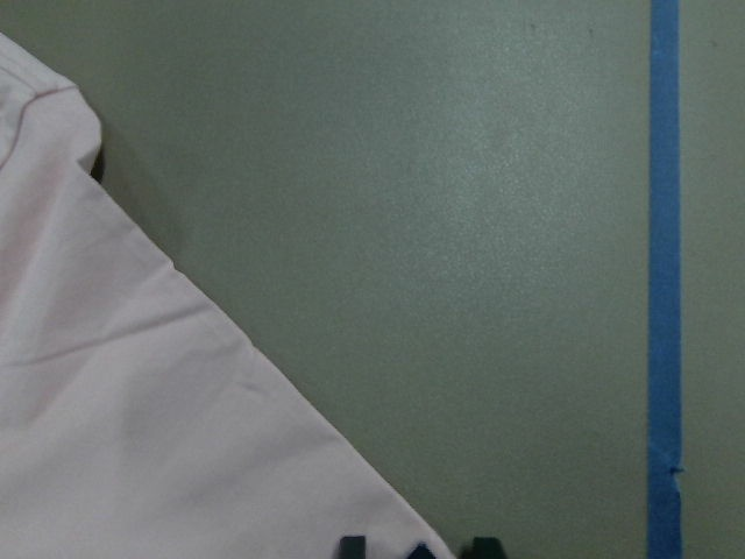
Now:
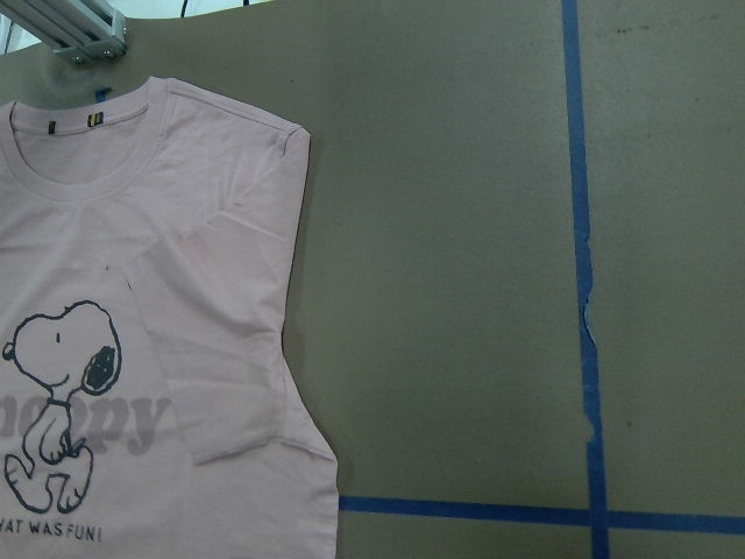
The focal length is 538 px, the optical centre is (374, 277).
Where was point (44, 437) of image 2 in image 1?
out of view
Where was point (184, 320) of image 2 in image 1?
out of view
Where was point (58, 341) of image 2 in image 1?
out of view
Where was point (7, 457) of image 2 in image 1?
out of view
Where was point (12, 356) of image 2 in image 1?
out of view
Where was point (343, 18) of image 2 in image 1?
out of view
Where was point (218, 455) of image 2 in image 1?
out of view
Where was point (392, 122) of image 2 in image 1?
[283, 122]
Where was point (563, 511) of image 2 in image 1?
out of view
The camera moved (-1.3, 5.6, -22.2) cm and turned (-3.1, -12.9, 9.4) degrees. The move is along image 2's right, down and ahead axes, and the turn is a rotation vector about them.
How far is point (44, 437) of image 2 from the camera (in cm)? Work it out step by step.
In image 1: out of view, so can't triangulate
Depth by eye ≈ 43.9 cm
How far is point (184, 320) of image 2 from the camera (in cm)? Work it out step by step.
In image 1: out of view, so can't triangulate
Depth by eye ≈ 42.5 cm
